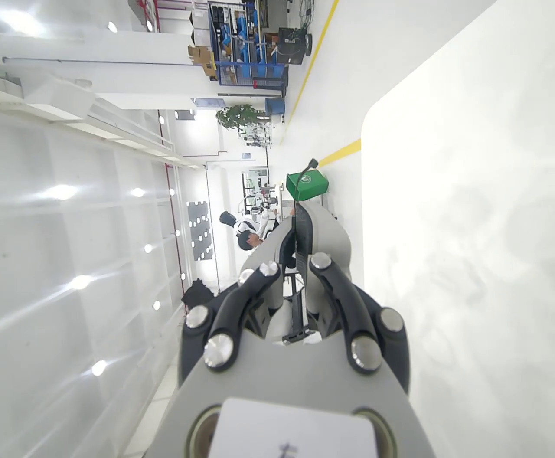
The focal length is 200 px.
The surface at column 421, row 197 has a depth from the camera of 0.27 m.
The Euclidean distance from the surface at column 79, row 381 to the surface at column 127, row 374 measures 1.06 m.
In the comparison between the surface at column 315, row 91 and the surface at column 127, row 374, the closer to the camera is the surface at column 315, row 91.
The 3D distance between the surface at column 315, row 91 and the surface at column 375, row 217 comes to 2.91 m.
Straight-line distance, the surface at column 421, row 197 to the surface at column 486, row 132: 0.10 m.
The surface at column 186, row 97 lies at roughly 4.12 m from the camera.
The picture puts the surface at column 486, row 132 at a depth of 0.19 m.
